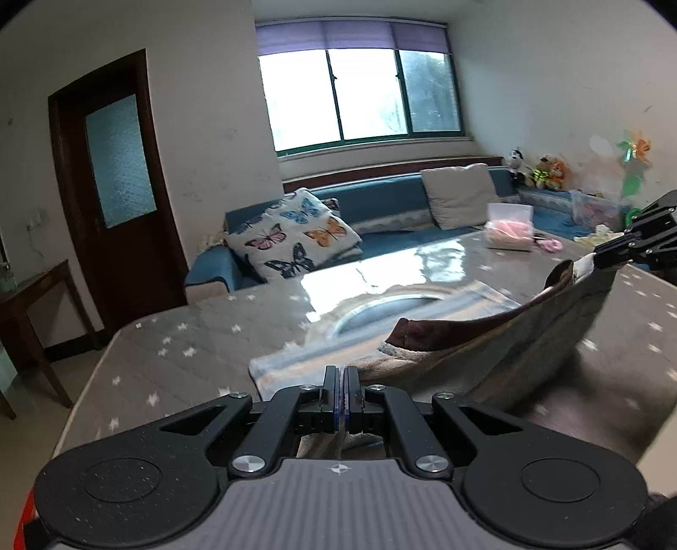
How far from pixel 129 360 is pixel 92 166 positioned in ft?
7.24

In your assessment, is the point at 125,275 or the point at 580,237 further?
the point at 125,275

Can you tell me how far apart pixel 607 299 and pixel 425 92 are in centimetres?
294.7

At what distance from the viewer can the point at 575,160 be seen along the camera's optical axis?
5.439 ft

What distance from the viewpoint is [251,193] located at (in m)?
1.93

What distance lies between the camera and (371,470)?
0.06m

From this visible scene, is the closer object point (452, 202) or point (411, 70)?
point (452, 202)

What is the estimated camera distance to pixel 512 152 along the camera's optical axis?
2.15 metres

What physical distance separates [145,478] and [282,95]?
286.6cm

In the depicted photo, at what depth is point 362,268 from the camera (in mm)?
706

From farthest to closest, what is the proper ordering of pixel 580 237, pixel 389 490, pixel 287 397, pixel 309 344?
pixel 580 237, pixel 309 344, pixel 287 397, pixel 389 490

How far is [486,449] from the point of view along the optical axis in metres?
0.06

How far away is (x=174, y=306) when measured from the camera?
2161 mm

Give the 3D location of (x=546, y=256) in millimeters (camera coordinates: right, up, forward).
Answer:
(476, 95, 612)

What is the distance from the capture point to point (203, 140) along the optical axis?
1.69 metres

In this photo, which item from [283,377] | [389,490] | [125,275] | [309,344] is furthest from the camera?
[125,275]

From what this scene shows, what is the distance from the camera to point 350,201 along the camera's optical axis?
1.96 meters

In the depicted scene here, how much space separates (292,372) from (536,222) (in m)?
2.07

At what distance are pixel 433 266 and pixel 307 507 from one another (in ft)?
2.12

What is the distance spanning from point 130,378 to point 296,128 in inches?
100.18

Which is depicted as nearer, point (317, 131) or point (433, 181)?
point (433, 181)

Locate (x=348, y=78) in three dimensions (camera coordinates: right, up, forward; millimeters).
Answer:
(73, 1967, 2345)

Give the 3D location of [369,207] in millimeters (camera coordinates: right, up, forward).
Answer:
(194, 589, 1999)
